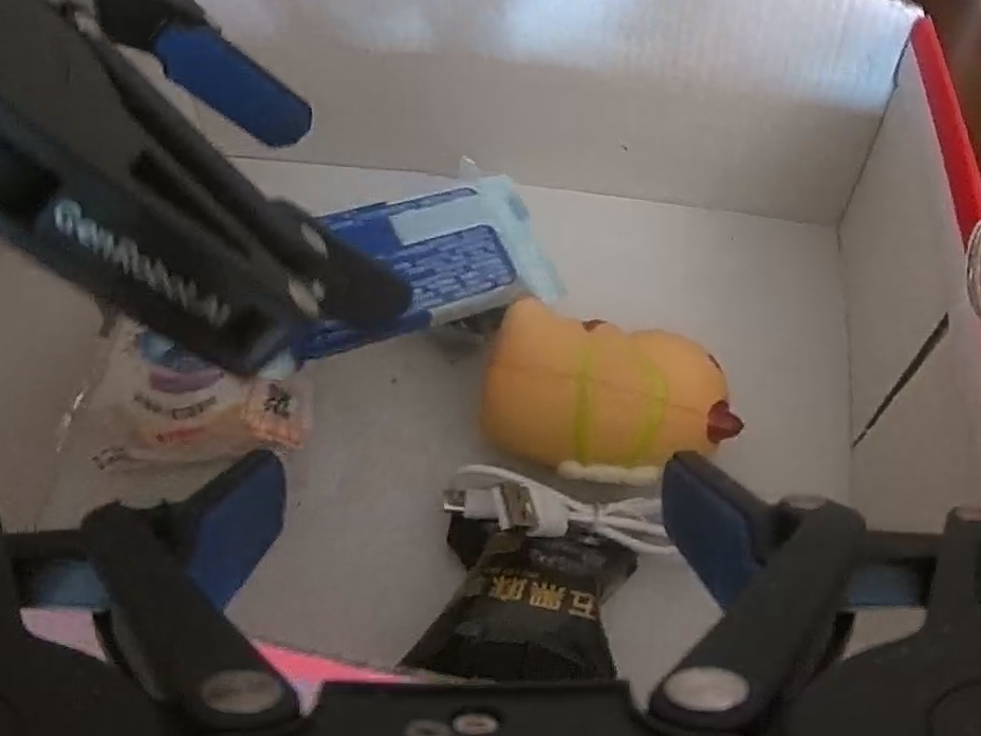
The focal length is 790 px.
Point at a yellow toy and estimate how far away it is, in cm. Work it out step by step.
Pixel: (602, 394)
Opposite edges: (484, 371), (737, 433)
Size in the image = √((737 - 484)² + (433 - 371)²) = 260 px
True size ≈ 7.6 cm
Depth = focal length × true size / size in the image = 790 × 7.6 / 260 = 23.1 cm
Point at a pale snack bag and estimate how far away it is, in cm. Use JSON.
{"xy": [189, 405], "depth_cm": 21.4}
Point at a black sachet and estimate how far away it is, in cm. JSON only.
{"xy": [538, 606], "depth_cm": 17.7}
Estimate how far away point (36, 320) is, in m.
0.225
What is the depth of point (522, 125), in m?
0.295
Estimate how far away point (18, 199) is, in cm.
9.8
